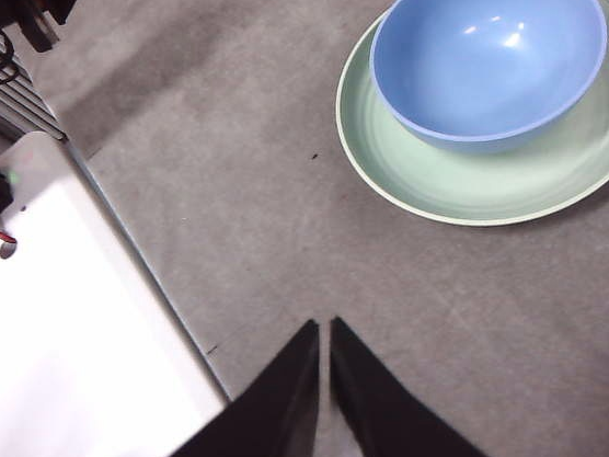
[INFO] the point at (x=516, y=146) or the point at (x=227, y=57) in front: the point at (x=516, y=146)
[INFO] farther object (the point at (x=491, y=414) | the point at (x=362, y=136)): the point at (x=362, y=136)
[INFO] range to the point at (x=322, y=398): 31.0 cm
[INFO] the point at (x=516, y=146) / the point at (x=399, y=239) distance: 9.4 cm
[INFO] nearest to cam (the point at (x=49, y=298)|the point at (x=399, y=239)): the point at (x=399, y=239)
[INFO] 3D dist the point at (x=491, y=414) to the point at (x=49, y=298): 33.6 cm
